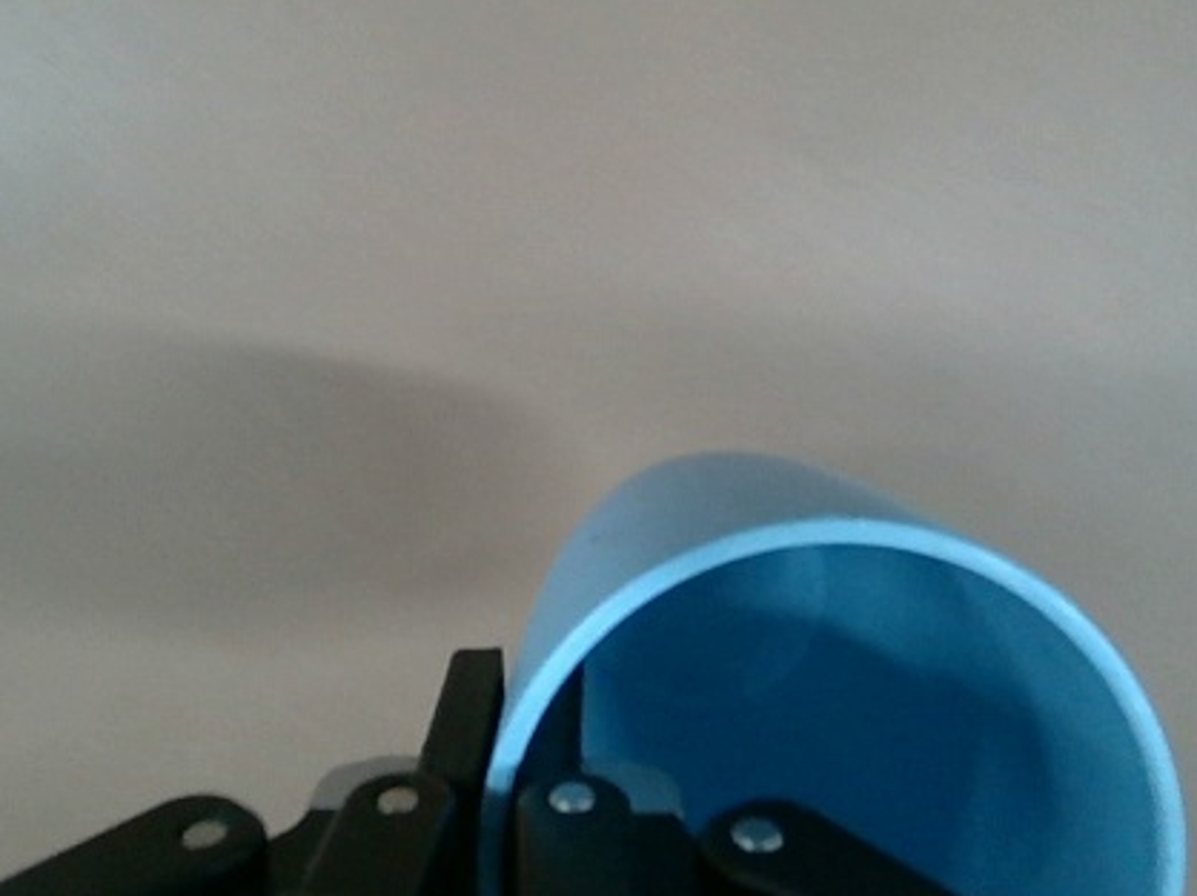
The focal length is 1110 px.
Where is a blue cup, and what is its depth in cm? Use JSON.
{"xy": [780, 636], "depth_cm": 21.6}
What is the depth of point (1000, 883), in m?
0.147
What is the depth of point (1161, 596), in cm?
32.3
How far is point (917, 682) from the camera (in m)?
0.180
